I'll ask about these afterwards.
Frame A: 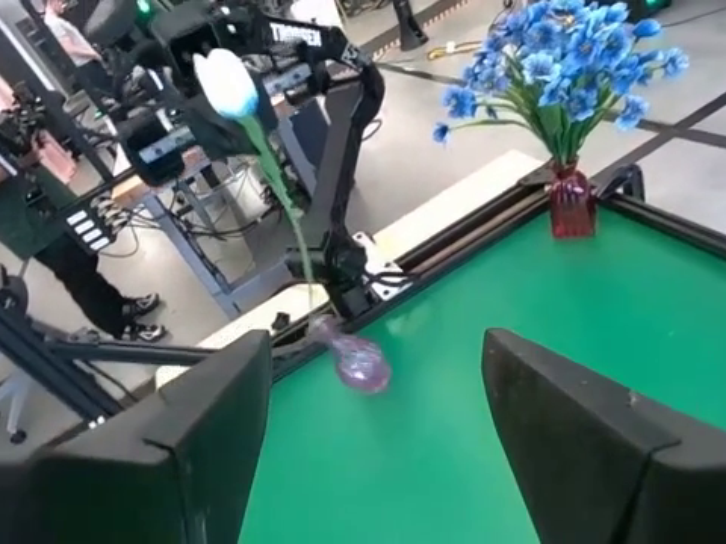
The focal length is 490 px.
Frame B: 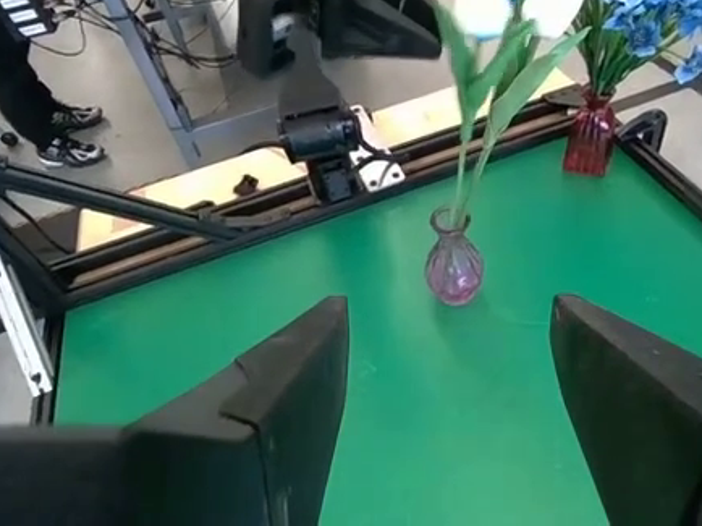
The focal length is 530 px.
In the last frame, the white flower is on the right.
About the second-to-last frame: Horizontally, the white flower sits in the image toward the left.
